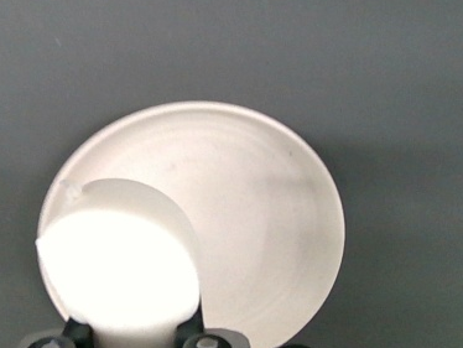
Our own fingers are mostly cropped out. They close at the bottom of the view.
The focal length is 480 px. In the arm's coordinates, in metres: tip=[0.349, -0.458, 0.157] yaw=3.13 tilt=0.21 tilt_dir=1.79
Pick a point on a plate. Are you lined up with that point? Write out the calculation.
Plate: pixel (268, 207)
Going straight down, the gripper lands at: (142, 331)
Offset right in the picture ≈ 0.084 m
Offset up in the picture ≈ -0.027 m, after correcting for the viewing angle (in raw pixels, the point is above the landing spot)
Picture right, in the arm's axes = (cos(yaw), sin(yaw)) = (cos(3.13), sin(3.13)) = (-1.000, 0.012)
Picture up, in the arm's axes = (-sin(yaw), cos(yaw)) = (-0.012, -1.000)
Move = offset right × picture right + offset up × picture up = 0.084 × (-1.000, 0.012) + (-0.027) × (-0.012, -1.000) = (-0.084, 0.028) m
New position = tip + move = (0.349, -0.458) + (-0.084, 0.028) = (0.265, -0.430) m
Distance to move = √((-0.084)² + 0.028²) = 0.089 m
Lined up (within 0.02 m)? 0.089 ≥ 0.02, so no
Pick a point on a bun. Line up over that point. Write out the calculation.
Bun: pixel (123, 275)
Going straight down, the gripper lands at: (142, 331)
Offset right in the picture ≈ -0.003 m
Offset up in the picture ≈ 0.040 m
Picture right, in the arm's axes = (cos(yaw), sin(yaw)) = (cos(3.13), sin(3.13)) = (-1.000, 0.012)
Picture up, in the arm's axes = (-sin(yaw), cos(yaw)) = (-0.012, -1.000)
Move = offset right × picture right + offset up × picture up = -0.003 × (-1.000, 0.012) + 0.040 × (-0.012, -1.000) = (0.003, -0.040) m
New position = tip + move = (0.349, -0.458) + (0.003, -0.040) = (0.352, -0.498) m
Distance to move = √(0.003² + (-0.040)²) = 0.040 m
Lined up already (within 0.02 m)? 0.040 ≥ 0.02, so no
